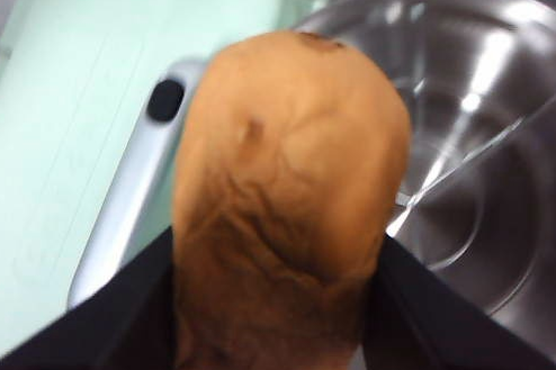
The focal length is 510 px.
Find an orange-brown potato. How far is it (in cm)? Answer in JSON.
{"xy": [293, 153], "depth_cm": 8.9}
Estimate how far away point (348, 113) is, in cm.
9.1
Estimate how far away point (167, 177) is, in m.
0.23
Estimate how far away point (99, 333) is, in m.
0.07
